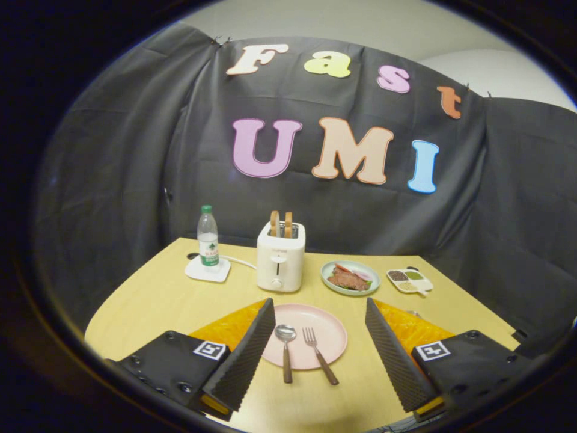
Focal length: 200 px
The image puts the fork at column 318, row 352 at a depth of 29 cm.
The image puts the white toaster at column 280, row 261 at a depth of 45 cm.
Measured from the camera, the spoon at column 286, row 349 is 29 cm away.
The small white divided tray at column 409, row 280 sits 56 cm from the camera.
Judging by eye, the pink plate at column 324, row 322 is 38 cm from the camera.
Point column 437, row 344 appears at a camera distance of 5 cm.
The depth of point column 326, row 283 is 54 cm.
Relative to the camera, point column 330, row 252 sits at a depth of 87 cm.
